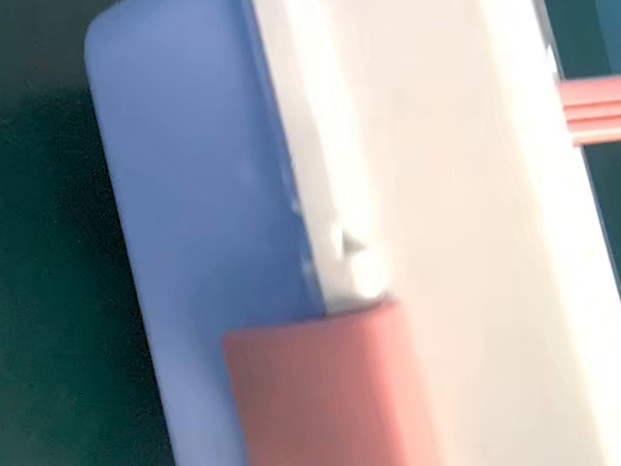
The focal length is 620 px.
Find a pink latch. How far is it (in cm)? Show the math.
Location: (328, 421)
Endpoints: (246, 452), (430, 411)
Size in pixels = sqrt((430 - 246)^2 + (452 - 411)^2) = 189 px
Physical size: about 4.6 cm
Depth = focal length * physical size / size in pixels = 620 * 4.6 / 189 = 15.1 cm
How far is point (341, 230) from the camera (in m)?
0.140
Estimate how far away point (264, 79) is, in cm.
14.8
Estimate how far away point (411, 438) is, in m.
0.135
